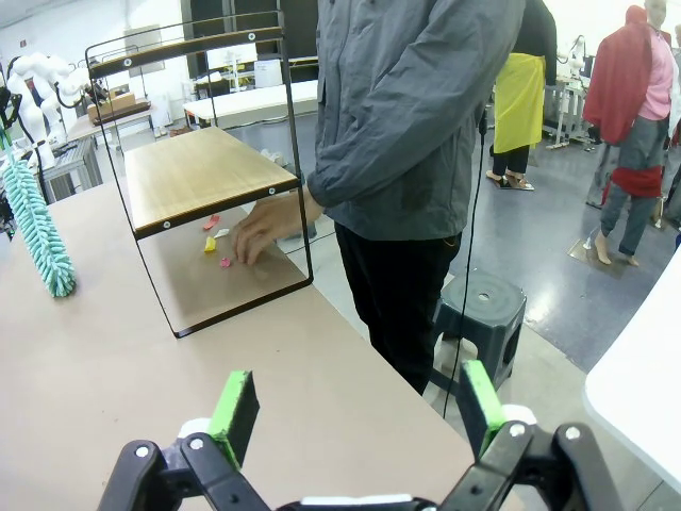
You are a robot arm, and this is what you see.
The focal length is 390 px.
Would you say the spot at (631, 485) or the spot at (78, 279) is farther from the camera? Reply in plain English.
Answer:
The more distant is the spot at (631, 485).
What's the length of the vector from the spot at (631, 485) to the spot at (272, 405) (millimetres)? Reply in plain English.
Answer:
They're about 1306 millimetres apart.
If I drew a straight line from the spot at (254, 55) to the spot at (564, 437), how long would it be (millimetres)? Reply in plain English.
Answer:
Just about 5855 millimetres.
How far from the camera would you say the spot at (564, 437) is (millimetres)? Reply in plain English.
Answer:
I'd estimate 85 millimetres.
